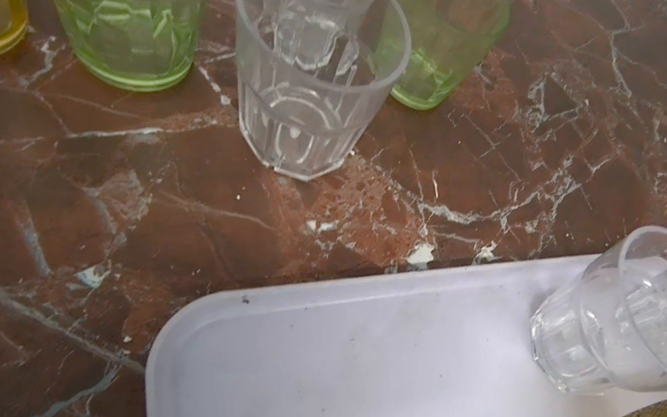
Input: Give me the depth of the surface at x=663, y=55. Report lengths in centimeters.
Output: 49.4cm
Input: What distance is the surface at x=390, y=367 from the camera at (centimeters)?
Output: 25.3cm
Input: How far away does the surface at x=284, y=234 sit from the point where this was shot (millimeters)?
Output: 279mm
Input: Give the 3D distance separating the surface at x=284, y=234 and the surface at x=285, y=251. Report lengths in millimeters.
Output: 10mm
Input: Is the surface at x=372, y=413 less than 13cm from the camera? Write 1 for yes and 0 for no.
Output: 0
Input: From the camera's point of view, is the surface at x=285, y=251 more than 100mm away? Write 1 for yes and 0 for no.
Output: 1
